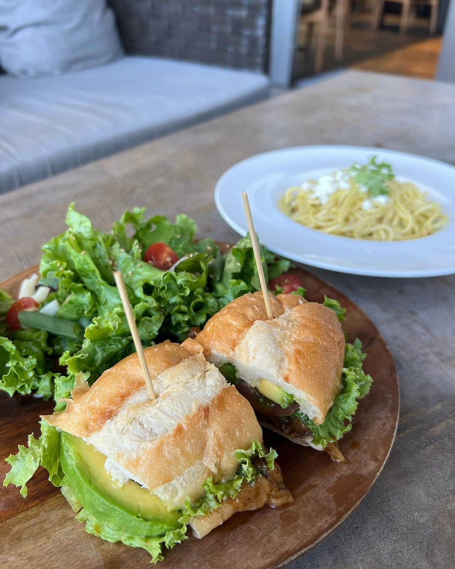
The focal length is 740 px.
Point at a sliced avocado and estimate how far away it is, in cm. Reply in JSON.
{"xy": [110, 497], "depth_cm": 33.6}
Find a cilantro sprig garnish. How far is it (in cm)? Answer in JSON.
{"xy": [373, 176], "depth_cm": 61.6}
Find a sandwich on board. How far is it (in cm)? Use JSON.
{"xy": [154, 450], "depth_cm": 33.4}
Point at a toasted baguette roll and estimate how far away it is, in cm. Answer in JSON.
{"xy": [164, 422], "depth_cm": 34.3}
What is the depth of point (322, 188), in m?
0.629
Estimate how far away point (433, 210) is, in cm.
61.2
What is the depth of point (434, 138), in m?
0.825
